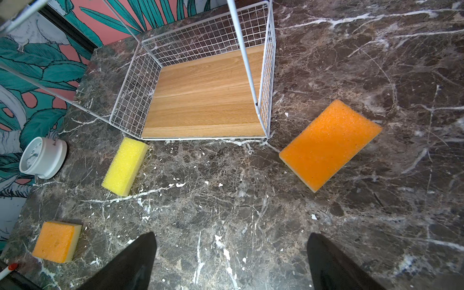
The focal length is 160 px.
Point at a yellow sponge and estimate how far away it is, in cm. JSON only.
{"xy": [126, 163], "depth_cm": 36.3}
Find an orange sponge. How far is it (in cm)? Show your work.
Pixel: (340, 131)
Edge pixels: (296, 174), (359, 114)
Size in the image = sqrt((359 - 296)**2 + (174 - 114)**2) = 87 px
True size ~ 11.8 cm
Distance = focal length * true size / size in the image = 160 * 11.8 / 87 = 21.7 cm
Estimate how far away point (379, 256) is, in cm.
19.0
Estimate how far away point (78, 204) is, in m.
0.41
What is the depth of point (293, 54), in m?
0.32
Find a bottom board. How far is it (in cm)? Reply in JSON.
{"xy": [202, 105], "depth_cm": 34.4}
